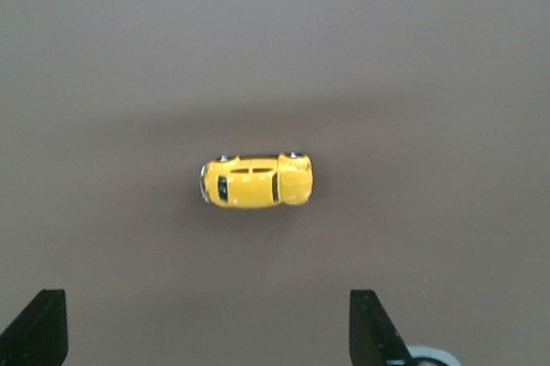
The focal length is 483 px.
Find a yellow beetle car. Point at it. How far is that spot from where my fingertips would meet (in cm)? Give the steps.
Where the fingertips would meet: pixel (209, 297), depth ≈ 16.4 cm
Yellow beetle car: pixel (257, 180), depth ≈ 45.1 cm
Ahead = object depth - fingertip depth = 45.1 - 16.4 = 28.7 cm
Right of the fingertips ≈ 2.7 cm
Down from the fingertips ≈ -0.2 cm
Total distance = √(ahead² + right² + down²) = √(28.7² + 2.7² + (-0.2)²) = 28.8 cm
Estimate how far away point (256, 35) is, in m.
0.454
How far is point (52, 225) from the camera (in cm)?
49.9
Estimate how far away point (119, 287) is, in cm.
51.4
